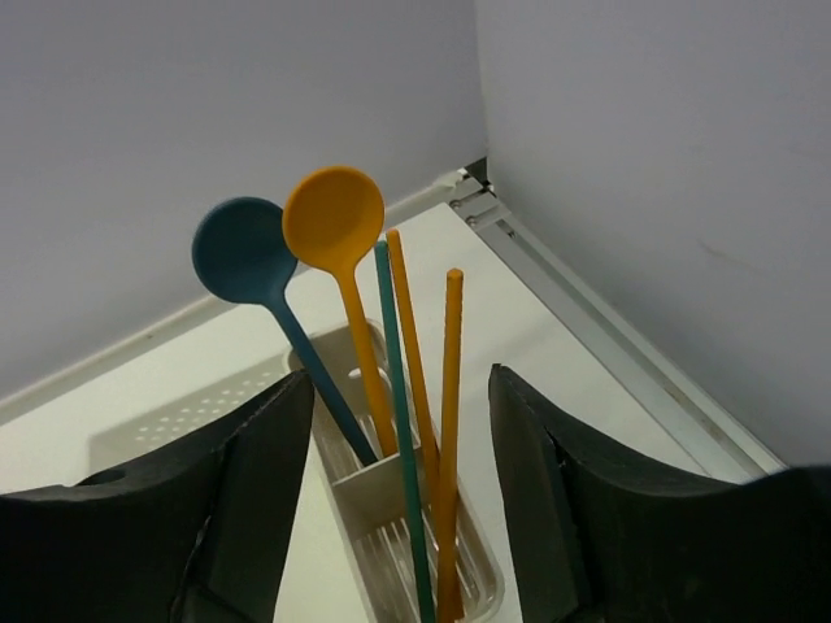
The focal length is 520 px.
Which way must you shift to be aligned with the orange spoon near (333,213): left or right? left
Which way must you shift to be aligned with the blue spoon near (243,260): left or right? left
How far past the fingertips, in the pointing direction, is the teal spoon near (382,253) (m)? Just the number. 0.034
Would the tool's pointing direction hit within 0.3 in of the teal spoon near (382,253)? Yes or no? No.
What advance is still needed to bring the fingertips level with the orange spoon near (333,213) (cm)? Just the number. 7.7
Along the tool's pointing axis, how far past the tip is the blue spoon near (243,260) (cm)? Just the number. 6.1
